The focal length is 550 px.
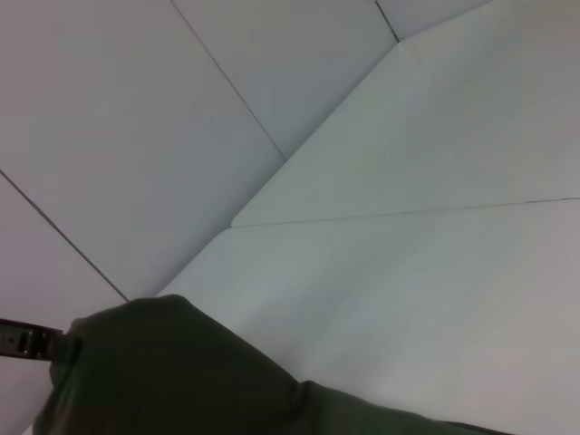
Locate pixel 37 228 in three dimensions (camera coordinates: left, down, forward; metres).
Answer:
(0.374, 0.011, 0.805)

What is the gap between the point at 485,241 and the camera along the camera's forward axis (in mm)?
479

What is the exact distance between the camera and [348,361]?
18.28 inches

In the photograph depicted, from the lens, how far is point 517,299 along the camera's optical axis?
0.403 m

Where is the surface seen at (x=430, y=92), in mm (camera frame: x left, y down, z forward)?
(-209, -199, 856)

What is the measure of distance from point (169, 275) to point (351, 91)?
1.787 feet

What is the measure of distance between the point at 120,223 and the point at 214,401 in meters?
0.502

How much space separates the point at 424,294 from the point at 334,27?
30.94 inches

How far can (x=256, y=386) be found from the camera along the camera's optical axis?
0.455 m

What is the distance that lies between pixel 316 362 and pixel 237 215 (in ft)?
1.705

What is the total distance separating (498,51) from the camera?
816mm

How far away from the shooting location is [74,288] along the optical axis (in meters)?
0.836

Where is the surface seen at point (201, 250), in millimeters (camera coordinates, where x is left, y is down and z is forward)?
(162, 51, 950)

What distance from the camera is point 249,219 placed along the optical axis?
917mm

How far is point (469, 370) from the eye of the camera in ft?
1.239

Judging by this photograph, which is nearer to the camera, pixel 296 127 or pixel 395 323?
pixel 395 323

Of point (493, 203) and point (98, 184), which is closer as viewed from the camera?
point (493, 203)

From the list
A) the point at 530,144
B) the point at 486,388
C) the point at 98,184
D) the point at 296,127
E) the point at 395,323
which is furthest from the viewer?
the point at 296,127

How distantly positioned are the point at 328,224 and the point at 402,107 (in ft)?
0.949

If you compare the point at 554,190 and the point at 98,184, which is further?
the point at 98,184

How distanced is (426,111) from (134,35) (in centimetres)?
47.1

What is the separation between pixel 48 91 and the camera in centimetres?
80.6

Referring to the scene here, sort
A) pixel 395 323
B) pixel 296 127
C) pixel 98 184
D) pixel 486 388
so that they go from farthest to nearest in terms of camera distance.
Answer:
pixel 296 127, pixel 98 184, pixel 395 323, pixel 486 388
